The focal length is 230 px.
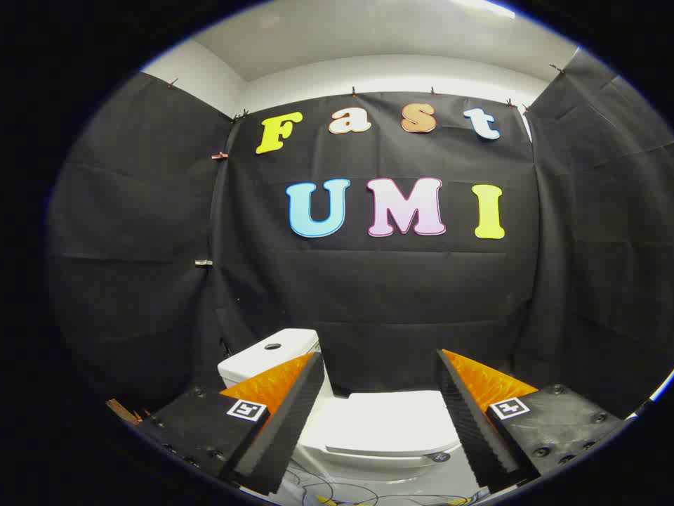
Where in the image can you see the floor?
(375,492)

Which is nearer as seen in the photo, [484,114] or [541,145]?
[541,145]

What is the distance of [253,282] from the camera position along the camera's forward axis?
106.2 centimetres

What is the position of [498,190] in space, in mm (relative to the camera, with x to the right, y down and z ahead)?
(794, -385, 917)

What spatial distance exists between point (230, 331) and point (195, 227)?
635mm

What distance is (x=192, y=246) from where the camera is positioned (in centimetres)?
100.5

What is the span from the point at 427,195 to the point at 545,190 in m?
0.697

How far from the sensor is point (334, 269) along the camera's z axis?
3.279 feet

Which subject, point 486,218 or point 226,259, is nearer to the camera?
point 486,218

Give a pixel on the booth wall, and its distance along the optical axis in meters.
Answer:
(382,295), 0.954 meters

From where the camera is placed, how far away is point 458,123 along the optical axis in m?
1.027

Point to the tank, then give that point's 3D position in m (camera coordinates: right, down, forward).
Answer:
(262, 355), at (-0.176, 0.255, 0.448)

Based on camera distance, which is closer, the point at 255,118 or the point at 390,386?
the point at 390,386

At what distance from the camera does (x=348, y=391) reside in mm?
967

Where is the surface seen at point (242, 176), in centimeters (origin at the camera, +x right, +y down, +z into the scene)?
(-56.1, -49.6, 118.3)

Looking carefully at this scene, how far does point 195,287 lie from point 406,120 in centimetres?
152.7

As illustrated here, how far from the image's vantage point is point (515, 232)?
0.869 m

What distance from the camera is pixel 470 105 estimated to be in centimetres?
103.1

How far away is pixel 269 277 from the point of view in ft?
3.419

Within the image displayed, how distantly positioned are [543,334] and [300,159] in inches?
63.42
